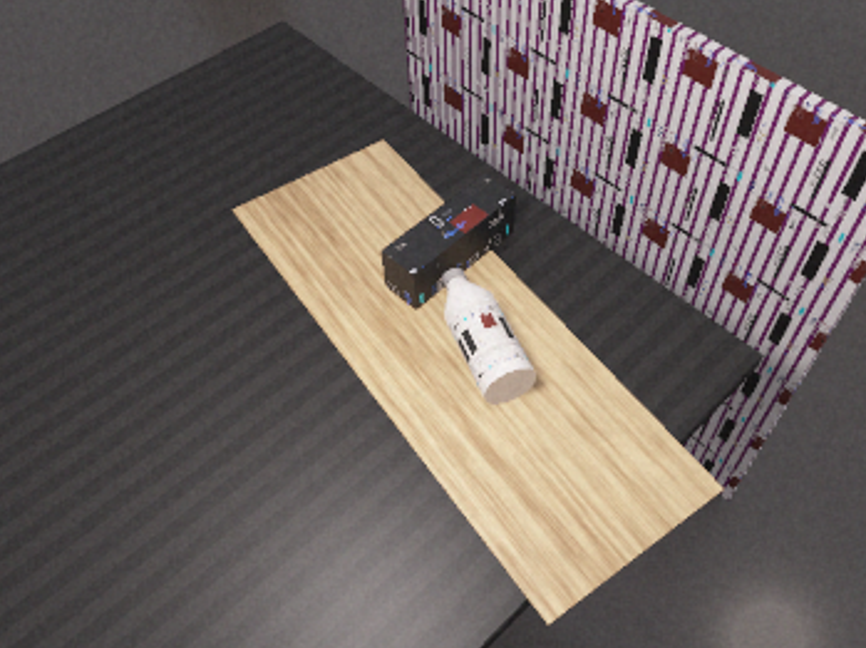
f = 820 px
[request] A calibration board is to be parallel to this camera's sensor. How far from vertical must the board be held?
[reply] 54°.
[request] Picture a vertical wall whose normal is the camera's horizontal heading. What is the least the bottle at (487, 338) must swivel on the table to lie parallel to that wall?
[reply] 69°.
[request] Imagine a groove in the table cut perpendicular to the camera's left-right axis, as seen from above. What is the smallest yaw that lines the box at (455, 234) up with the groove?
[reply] 47°.
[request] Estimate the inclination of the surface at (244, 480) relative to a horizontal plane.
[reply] 0°.
